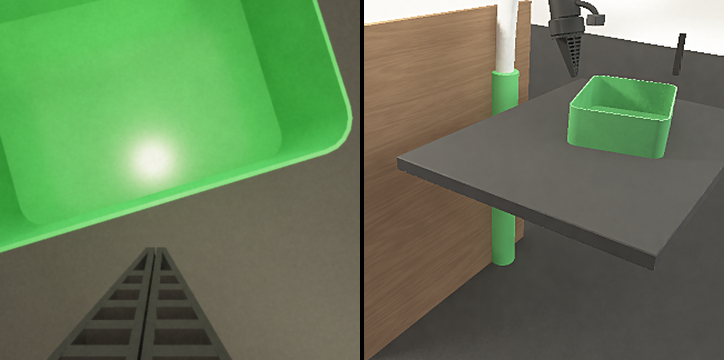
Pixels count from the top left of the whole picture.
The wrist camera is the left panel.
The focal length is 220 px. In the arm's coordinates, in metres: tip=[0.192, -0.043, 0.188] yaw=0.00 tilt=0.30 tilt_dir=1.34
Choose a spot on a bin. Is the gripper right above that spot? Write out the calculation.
Bin: at (100, 81)
Going straight down, the gripper lands at: (157, 219)
Offset right in the image ≈ -0.058 m
Offset up in the image ≈ 0.143 m
Image right, in the arm's axes = (cos(yaw), sin(yaw)) = (cos(0.00), sin(0.00)) = (1.000, 0.000)
Image up, in the arm's axes = (-sin(yaw), cos(yaw)) = (0.000, 1.000)
Move = offset right × image right + offset up × image up = -0.058 × (1.000, 0.000) + 0.143 × (0.000, 1.000) = (-0.058, 0.143) m
New position = tip + move = (0.192, -0.043) + (-0.058, 0.143) = (0.134, 0.100) m
Distance to move = √((-0.058)² + 0.143²) = 0.154 m
Lined up (within 0.02 m)? 0.154 ≥ 0.02, so no
